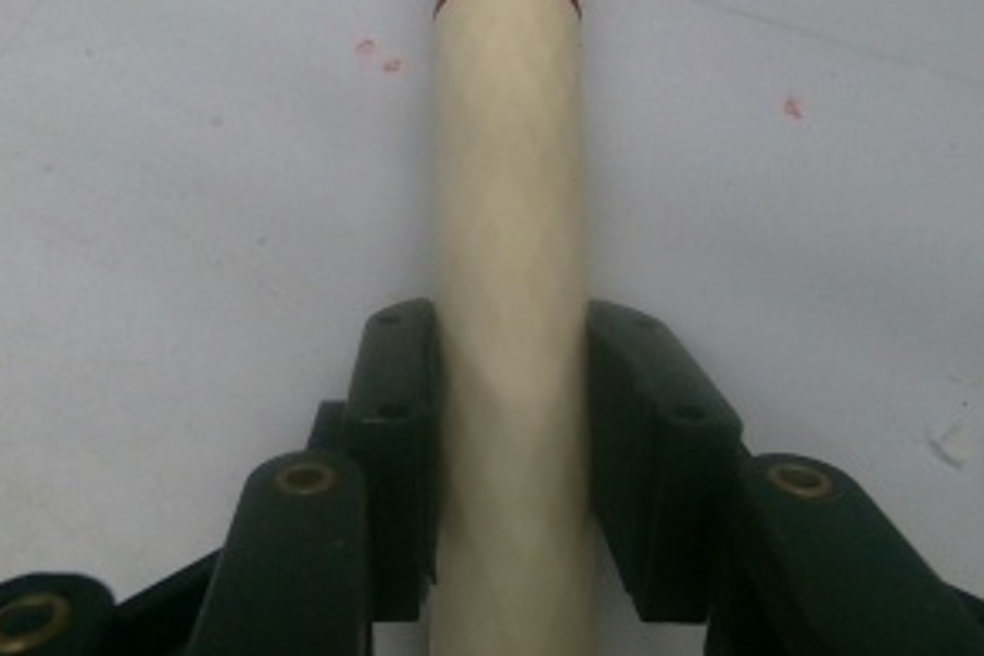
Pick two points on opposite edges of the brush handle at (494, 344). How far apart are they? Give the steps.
True size: about 1.7 cm
Edge pixels: (444, 344), (583, 344)
Size in pixels = 583 - 444 = 139 px
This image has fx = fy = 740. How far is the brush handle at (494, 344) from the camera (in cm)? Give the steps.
Depth = focal length * true size / size in pixels = 740 * 1.7 / 139 = 9.1 cm
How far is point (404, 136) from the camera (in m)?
0.127
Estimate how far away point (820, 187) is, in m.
0.124
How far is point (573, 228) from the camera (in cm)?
9.3
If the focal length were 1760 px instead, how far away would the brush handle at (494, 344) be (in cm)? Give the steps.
Depth = focal length * true size / size in pixels = 1760 * 1.7 / 139 = 21.5 cm
